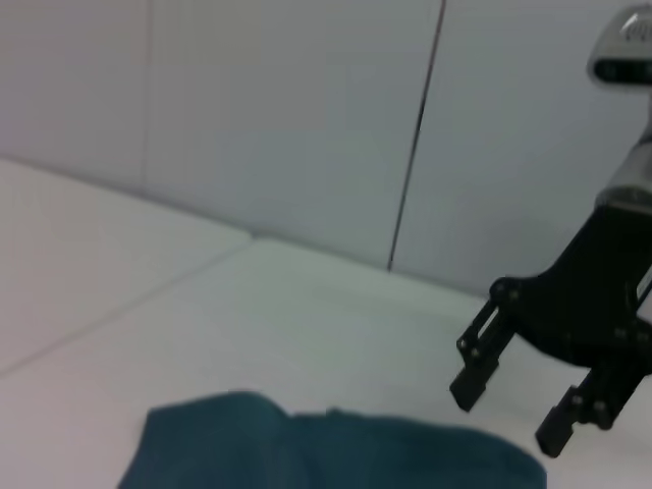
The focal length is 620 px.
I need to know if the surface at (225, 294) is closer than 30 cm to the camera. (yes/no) No.
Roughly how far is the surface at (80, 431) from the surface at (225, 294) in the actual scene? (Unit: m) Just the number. 0.261
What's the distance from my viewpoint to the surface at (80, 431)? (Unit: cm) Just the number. 42.3
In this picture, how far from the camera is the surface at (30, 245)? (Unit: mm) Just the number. 707
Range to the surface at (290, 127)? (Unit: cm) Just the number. 79.7
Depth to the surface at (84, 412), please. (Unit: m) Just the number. 0.442
